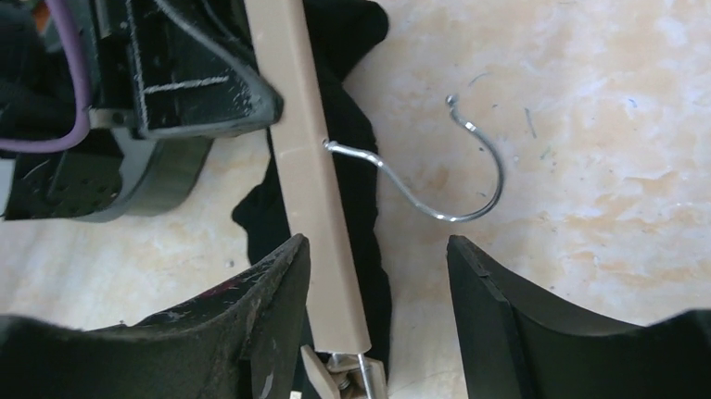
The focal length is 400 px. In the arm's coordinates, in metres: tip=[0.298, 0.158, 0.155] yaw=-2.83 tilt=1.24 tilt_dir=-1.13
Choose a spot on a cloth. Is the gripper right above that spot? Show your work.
Cloth: pixel (345, 18)
Where the gripper would land: (459, 284)
Offset right in the image ≈ -0.075 m
Offset up in the image ≈ 0.216 m
Image right, in the arm's axes = (cos(yaw), sin(yaw)) = (cos(-2.83), sin(-2.83)) = (-0.952, -0.307)
Image up, in the arm's axes = (-sin(yaw), cos(yaw)) = (0.307, -0.952)
Move = offset right × image right + offset up × image up = -0.075 × (-0.952, -0.307) + 0.216 × (0.307, -0.952) = (0.138, -0.183) m
New position = tip + move = (0.298, 0.158) + (0.138, -0.183) = (0.436, -0.025) m
Length of the move = √(0.138² + (-0.183)²) = 0.229 m
Lined up (within 0.02 m)? 0.229 ≥ 0.02, so no
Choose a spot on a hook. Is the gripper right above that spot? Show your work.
Hook: pixel (424, 208)
Where the gripper would land: (459, 284)
Offset right in the image ≈ -0.021 m
Offset up in the image ≈ 0.054 m
Image right, in the arm's axes = (cos(yaw), sin(yaw)) = (cos(-2.83), sin(-2.83)) = (-0.952, -0.307)
Image up, in the arm's axes = (-sin(yaw), cos(yaw)) = (0.307, -0.952)
Move = offset right × image right + offset up × image up = -0.021 × (-0.952, -0.307) + 0.054 × (0.307, -0.952) = (0.037, -0.045) m
New position = tip + move = (0.298, 0.158) + (0.037, -0.045) = (0.335, 0.113) m
Length of the move = √(0.037² + (-0.045)²) = 0.058 m
Lined up (within 0.02 m)? 0.058 ≥ 0.02, so no
